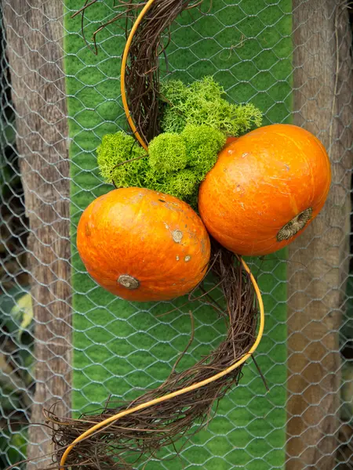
true width of the large orange pumpkin located at (143, 244): 0.14m
the pumpkin stem scar located at (294, 225) length: 0.05m
depth at the reindeer moss clump located at (177, 141): 0.78m
the reindeer moss clump located at (177, 141) width estimate: 0.17m
the large orange pumpkin located at (143, 244) distance from lens: 0.75m
